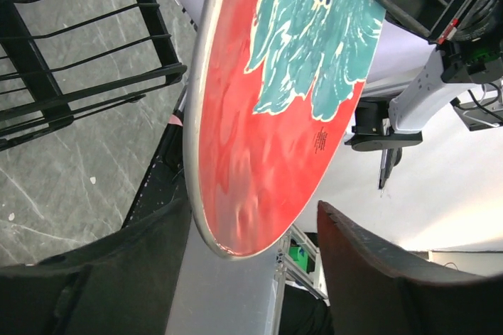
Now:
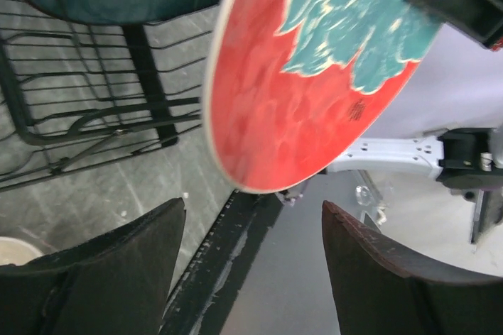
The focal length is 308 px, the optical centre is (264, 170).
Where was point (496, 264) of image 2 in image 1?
[389, 196]
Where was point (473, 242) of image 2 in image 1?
[380, 187]
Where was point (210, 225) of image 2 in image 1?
[129, 207]
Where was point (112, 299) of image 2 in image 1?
on the gripper
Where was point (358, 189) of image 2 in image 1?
hidden
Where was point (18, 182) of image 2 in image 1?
out of view
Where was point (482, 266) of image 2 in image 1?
[379, 199]
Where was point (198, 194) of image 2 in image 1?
[108, 176]
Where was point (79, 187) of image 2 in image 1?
out of view
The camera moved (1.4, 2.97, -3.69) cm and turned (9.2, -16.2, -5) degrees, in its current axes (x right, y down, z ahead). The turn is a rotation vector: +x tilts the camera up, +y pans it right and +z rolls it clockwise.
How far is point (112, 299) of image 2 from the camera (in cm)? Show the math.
Match in image 1: it moves with the camera, so can't triangulate
Estimated depth ≈ 7.7 cm
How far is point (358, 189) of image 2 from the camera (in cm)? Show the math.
Match in image 1: hidden, so can't triangulate
Estimated depth ≈ 97.4 cm
